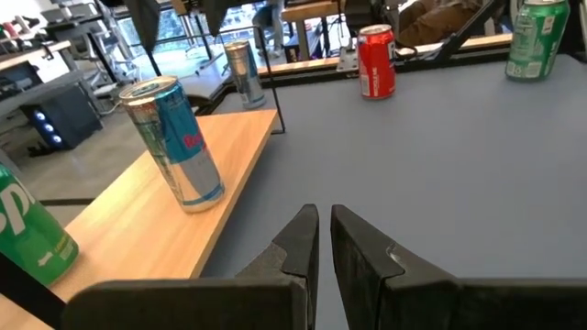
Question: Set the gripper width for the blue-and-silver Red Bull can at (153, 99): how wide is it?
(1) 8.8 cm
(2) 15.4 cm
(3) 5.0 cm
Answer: 3

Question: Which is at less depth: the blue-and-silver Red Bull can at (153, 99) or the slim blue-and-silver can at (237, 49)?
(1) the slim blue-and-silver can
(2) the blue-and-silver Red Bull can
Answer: 2

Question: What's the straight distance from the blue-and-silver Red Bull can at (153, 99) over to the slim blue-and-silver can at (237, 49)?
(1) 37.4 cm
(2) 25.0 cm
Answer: 1

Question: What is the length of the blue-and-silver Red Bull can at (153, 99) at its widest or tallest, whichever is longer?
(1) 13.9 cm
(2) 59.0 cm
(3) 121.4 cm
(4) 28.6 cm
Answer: 1

